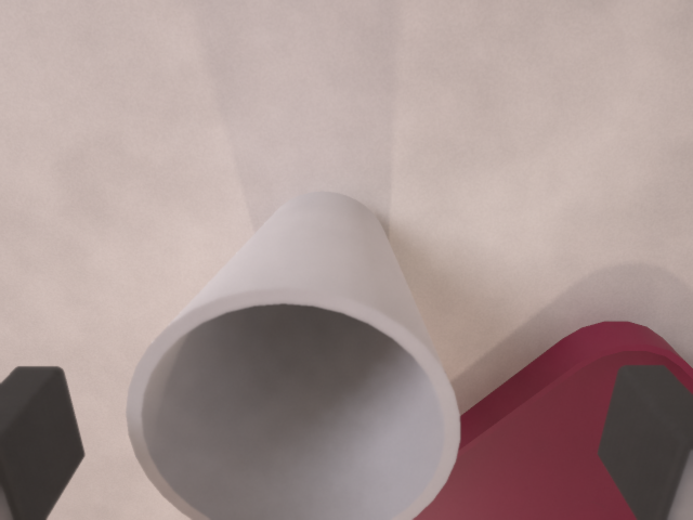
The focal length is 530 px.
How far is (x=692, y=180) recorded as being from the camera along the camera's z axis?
0.574 ft

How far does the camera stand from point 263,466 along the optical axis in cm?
13.0

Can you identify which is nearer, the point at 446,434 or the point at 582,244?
the point at 446,434

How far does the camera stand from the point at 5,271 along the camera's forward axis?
0.643ft

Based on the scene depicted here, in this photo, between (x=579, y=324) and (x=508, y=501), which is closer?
(x=579, y=324)

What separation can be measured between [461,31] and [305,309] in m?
0.105

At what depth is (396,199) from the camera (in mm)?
181

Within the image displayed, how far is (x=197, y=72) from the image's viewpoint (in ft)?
0.544

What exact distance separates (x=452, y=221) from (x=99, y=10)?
130 mm

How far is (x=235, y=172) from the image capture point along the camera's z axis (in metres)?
0.178

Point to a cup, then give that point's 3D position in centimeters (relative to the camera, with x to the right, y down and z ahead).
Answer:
[298, 381], at (-1.5, 3.7, 15.9)

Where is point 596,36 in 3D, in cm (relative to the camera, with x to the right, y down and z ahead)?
(7.5, -6.7, 15.8)

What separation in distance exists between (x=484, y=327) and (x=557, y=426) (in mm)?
55

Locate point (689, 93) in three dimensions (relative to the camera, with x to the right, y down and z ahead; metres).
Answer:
(0.107, -0.052, 0.164)

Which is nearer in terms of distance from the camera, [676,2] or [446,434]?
[446,434]

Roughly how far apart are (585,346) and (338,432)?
0.102m

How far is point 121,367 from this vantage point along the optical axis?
21.2 centimetres

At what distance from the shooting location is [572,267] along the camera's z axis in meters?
0.189
